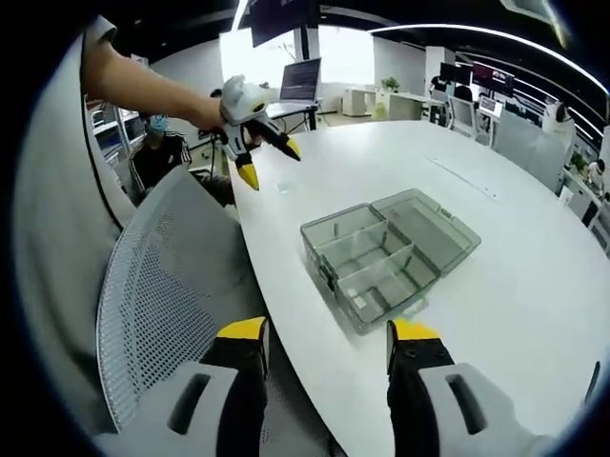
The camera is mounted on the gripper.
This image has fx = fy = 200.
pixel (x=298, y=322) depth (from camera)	224 mm
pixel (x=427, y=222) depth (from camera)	305 mm
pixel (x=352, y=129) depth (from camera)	810 mm
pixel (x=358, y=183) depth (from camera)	451 mm
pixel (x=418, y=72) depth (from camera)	3960 mm
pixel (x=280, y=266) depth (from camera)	290 mm
